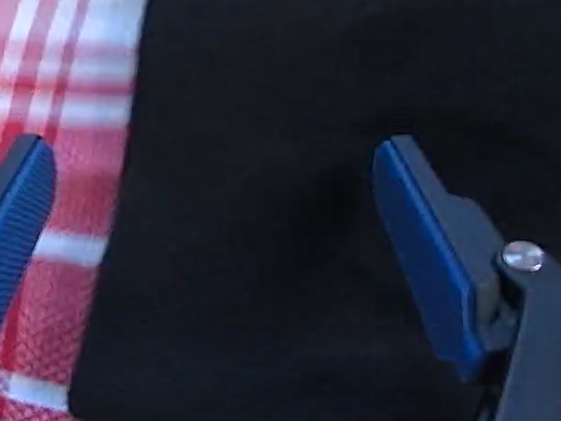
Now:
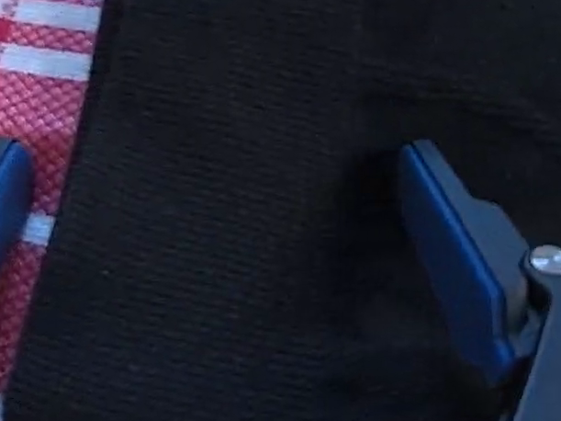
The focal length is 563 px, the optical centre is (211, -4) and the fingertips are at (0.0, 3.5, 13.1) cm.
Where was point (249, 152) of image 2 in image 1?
[257, 182]
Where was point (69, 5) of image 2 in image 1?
[114, 56]
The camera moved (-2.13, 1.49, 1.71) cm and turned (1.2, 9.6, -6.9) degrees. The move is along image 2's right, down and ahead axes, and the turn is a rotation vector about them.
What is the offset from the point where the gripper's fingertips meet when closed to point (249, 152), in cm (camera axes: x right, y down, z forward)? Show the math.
In image 1: (257, 182)
Lens distortion: small
With the camera's turn undone = (257, 182) rotated by (-1.2, -9.6, 6.9) degrees = (139, 194)
Disparity in x = 139 - 249 = -110 px
Pixels from centre = 139 - 211 = -72 px
Depth = (focal length × move right - pixels from centre × move ahead) / disparity = (563 × (-2.13) - (-72) × 1.71) / (-110) = (-1199.19 - (-123.12)) / (-110) = -1076.07 / (-110) = 9.8 cm
Right of the camera = (x - centre x) × depth / focal length = (249 - 211) × 9.8 / 563 = 0.7 cm
Down from the camera = (y - centre y) × depth / focal length = (152 - (-4)) × 9.8 / 563 = 2.7 cm
From the fingertips = (right, down, depth) - fingertips = (0.7, 2.7, 9.8) - (0.0, 3.5, 13.1) = (0.7, -0.8, -3.3) cm
If I closed now, would that point be between the fingertips? maybe
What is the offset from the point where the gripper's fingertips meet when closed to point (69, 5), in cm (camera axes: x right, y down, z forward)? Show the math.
In image 1: (114, 56)
Lens distortion: small
With the camera's turn undone = (114, 56) rotated by (-1.2, -9.6, 6.9) degrees = (5, 52)
Disparity in x = 5 - 69 = -64 px
Pixels from centre = 5 - 211 = -206 px
Depth = (focal length × move right - pixels from centre × move ahead) / disparity = (563 × (-2.13) - (-206) × 1.71) / (-64) = (-1199.19 - (-352.26)) / (-64) = -846.93 / (-64) = 13.2 cm
Right of the camera = (x - centre x) × depth / focal length = (69 - 211) × 13.2 / 563 = -3.3 cm
Down from the camera = (y - centre y) × depth / focal length = (5 - (-4)) × 13.2 / 563 = 0.2 cm
From the fingertips = (right, down, depth) - fingertips = (-3.3, 0.2, 13.2) - (0.0, 3.5, 13.1) = (-3.3, -3.3, 0.1) cm
If I closed now, would that point be between the fingertips? no
